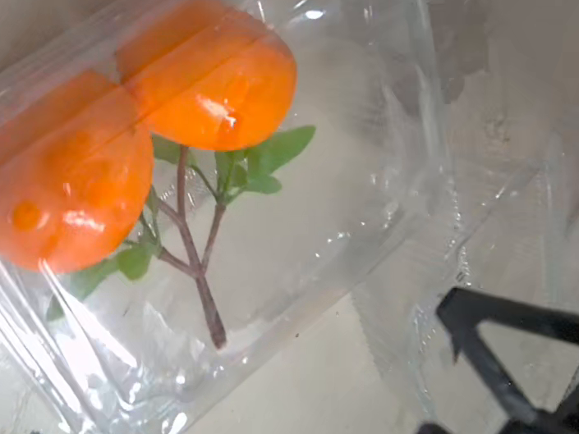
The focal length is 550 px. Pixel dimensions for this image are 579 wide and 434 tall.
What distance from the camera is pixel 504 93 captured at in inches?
16.28

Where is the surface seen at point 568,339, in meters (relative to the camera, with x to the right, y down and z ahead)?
(0.106, 0.043, 0.267)

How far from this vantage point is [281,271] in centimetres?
32.0

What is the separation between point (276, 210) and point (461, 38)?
6.14 inches

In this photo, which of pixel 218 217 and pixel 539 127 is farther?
pixel 539 127

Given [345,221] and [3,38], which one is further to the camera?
[345,221]

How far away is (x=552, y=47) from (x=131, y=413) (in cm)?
36.5

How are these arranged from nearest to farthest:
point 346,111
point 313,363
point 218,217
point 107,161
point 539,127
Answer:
1. point 107,161
2. point 218,217
3. point 346,111
4. point 313,363
5. point 539,127

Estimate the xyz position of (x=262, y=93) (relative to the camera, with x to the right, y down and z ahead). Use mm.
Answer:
(-10, -39, 188)

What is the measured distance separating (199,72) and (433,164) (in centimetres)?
23.8

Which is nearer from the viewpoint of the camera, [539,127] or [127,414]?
[127,414]

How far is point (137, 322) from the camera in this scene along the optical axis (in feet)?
0.85

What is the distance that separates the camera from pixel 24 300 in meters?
0.21

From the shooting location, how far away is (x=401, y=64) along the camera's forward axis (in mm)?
324

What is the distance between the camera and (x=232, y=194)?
271 mm

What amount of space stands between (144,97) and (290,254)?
0.17 metres

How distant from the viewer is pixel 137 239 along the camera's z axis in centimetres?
24.1

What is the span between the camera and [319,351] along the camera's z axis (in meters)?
0.38

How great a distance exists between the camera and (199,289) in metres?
0.28

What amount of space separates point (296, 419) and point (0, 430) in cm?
20.5

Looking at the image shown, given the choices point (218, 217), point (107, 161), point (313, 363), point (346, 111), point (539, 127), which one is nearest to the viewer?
point (107, 161)

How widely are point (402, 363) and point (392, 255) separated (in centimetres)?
10.0

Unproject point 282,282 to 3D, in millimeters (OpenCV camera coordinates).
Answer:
(-7, 33, 324)
